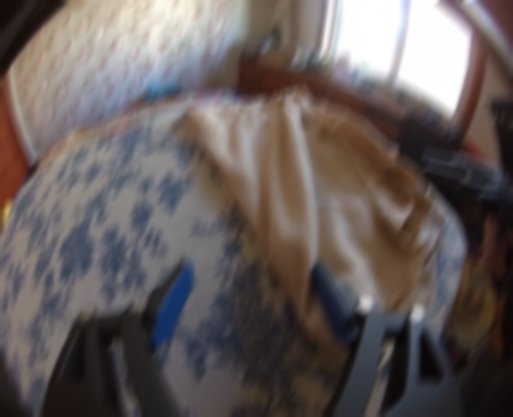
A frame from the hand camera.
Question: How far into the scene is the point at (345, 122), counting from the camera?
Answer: Depth: 8.5 inches.

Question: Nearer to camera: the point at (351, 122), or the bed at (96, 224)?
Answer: The bed at (96, 224) is nearer the lens.

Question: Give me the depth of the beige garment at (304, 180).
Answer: Close to 6.4 inches.

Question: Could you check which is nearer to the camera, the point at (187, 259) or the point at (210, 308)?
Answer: It's the point at (210, 308).

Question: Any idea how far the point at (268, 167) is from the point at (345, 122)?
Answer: Somewhere around 5.2 inches.

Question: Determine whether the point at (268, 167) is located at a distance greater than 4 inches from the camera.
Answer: yes

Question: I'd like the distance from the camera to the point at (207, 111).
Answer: The camera is 10.7 inches from the point at (207, 111).

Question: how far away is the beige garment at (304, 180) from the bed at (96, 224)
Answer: About 7.7 inches, straight-line.

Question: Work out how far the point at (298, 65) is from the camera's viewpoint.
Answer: Estimated at 50.9 inches.

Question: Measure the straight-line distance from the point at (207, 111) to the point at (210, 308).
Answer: About 10.7 inches apart.

